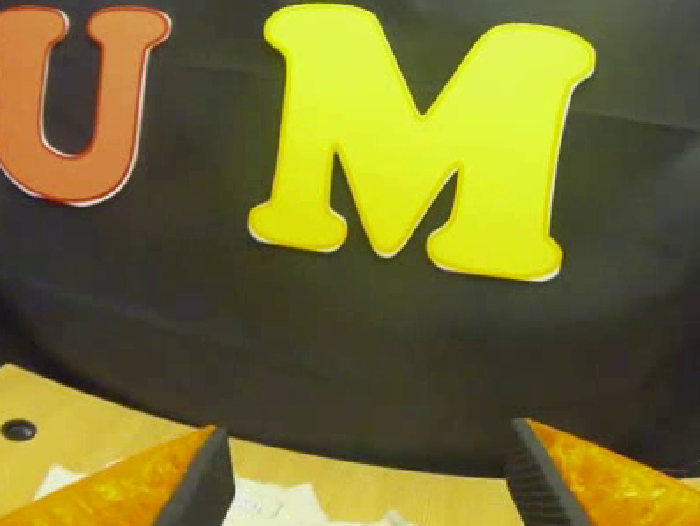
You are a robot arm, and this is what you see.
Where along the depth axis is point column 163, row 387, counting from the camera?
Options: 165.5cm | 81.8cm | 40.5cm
81.8cm
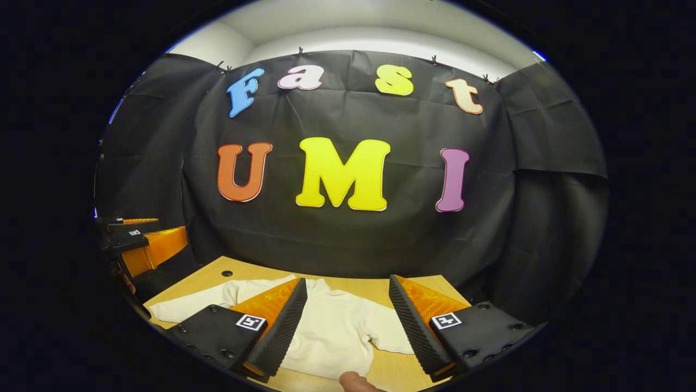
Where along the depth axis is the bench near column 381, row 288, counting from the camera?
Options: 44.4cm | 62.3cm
62.3cm
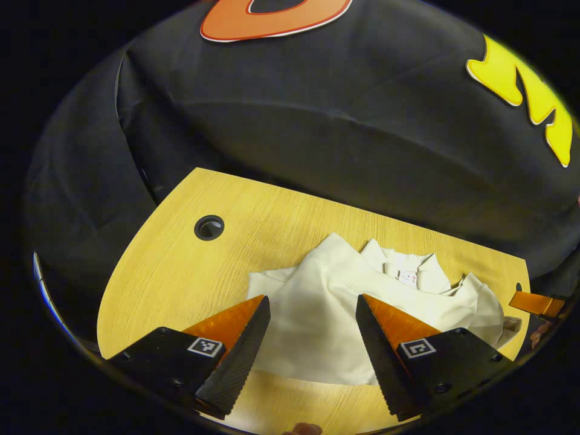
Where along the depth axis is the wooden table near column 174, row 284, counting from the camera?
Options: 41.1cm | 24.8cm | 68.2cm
24.8cm
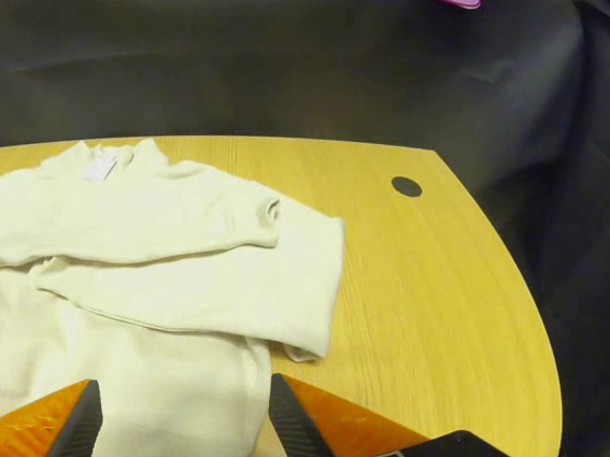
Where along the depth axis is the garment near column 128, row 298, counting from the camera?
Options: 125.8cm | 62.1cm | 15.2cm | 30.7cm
30.7cm
